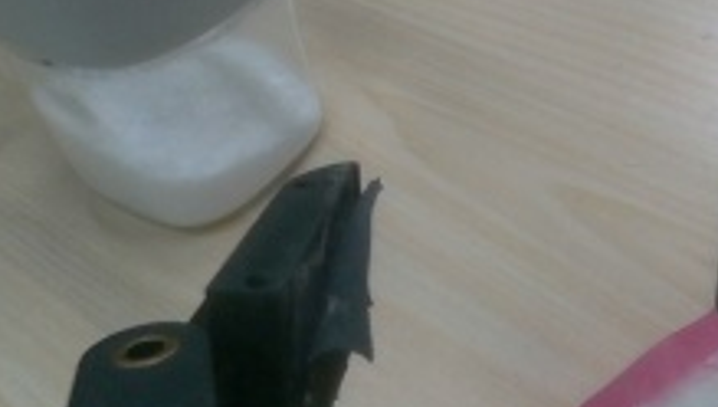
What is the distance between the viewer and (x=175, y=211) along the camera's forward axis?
23.6 cm

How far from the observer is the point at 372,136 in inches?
10.24

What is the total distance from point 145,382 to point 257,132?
0.17 metres

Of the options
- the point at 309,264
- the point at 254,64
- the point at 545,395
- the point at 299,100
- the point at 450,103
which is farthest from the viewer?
the point at 450,103

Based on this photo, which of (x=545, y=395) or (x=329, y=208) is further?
(x=545, y=395)

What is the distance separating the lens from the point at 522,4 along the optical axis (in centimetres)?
30.2

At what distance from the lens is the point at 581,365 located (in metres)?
0.19

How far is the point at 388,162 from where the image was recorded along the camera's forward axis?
250mm

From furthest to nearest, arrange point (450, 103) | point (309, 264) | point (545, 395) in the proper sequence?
point (450, 103) → point (545, 395) → point (309, 264)

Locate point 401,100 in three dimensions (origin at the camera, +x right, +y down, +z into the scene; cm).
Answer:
(1.7, -3.9, 27.1)

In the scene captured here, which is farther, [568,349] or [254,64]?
[254,64]

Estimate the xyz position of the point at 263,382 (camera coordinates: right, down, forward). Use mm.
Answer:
(-9, 17, 72)

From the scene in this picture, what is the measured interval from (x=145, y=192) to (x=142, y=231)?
19 mm

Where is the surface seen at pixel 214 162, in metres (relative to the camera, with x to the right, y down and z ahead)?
(-0.043, -0.013, 0.226)

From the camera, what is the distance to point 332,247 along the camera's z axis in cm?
8.8

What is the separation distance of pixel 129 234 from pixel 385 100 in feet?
0.33

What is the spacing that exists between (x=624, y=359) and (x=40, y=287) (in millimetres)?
175

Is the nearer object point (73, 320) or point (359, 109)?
point (73, 320)

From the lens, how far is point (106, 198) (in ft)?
0.83

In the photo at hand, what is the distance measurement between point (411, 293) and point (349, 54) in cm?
12.2

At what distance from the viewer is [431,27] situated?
0.30 metres

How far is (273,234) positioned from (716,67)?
0.772 ft

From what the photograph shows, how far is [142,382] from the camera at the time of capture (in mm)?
66
